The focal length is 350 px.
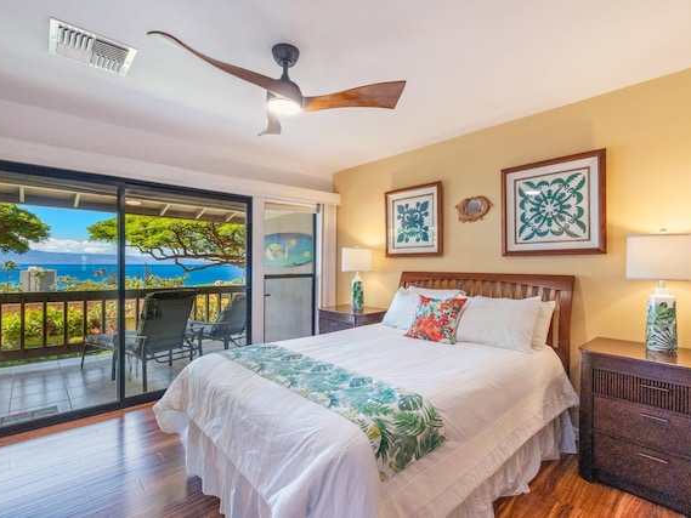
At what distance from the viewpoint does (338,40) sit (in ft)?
6.35

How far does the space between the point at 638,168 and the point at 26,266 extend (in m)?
4.65

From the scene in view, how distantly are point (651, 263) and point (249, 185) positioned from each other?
3.46 meters

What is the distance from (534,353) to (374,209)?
2.44m

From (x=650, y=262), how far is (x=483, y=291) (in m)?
1.26

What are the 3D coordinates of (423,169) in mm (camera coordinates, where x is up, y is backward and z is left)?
(944, -3639, -824)

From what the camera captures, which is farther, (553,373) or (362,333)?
(362,333)

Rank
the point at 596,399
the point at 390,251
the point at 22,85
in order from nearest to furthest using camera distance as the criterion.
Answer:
the point at 596,399, the point at 22,85, the point at 390,251

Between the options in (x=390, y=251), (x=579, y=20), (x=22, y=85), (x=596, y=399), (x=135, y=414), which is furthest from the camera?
(x=390, y=251)

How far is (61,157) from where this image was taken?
2.81 meters

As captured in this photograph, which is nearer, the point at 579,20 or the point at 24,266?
the point at 579,20

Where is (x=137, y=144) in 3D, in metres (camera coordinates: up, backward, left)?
(1.06, -3.33, 1.93)

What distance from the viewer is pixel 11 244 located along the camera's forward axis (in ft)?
9.32

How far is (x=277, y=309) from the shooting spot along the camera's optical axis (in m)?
4.34

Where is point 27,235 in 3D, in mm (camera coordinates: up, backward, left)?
(183, -2889, 2537)

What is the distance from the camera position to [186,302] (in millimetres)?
3647

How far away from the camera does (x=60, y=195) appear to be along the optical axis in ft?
9.88

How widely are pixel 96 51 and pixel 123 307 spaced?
2102 millimetres

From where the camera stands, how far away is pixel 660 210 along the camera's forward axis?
7.30 feet

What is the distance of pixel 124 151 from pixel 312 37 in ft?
7.52

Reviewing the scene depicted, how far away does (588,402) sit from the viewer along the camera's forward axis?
6.81 ft

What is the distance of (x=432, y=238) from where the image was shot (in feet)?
11.6
